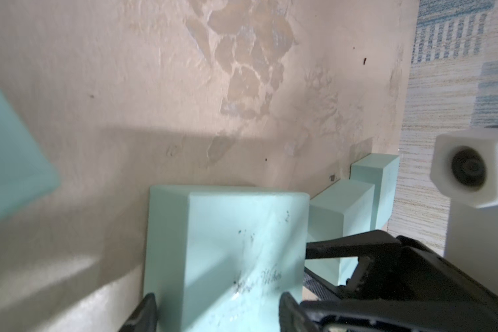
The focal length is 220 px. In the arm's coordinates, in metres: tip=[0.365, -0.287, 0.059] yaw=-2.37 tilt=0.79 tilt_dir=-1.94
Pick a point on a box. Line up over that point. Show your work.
Box: at (233, 251)
Going straight down, the gripper lands at: (220, 301)
Error right in the image: about 0.008 m
Error up in the image: about 0.019 m
Image right, in the arm's axes = (cos(yaw), sin(yaw)) = (cos(-2.37), sin(-2.37)) = (-0.717, -0.697)
Image up, in the arm's axes = (-sin(yaw), cos(yaw)) = (0.697, -0.717)
Move = error right * image right + error up * image up = 0.008 * (-0.717, -0.697) + 0.019 * (0.697, -0.717) = (0.008, -0.019) m
Target = tip + move = (0.365, -0.287) + (0.008, -0.019) = (0.373, -0.306) m
Distance to move = sqrt(0.008^2 + (-0.019)^2) = 0.021 m
Lined up before the move (within 0.02 m)? 0.021 >= 0.02, so no
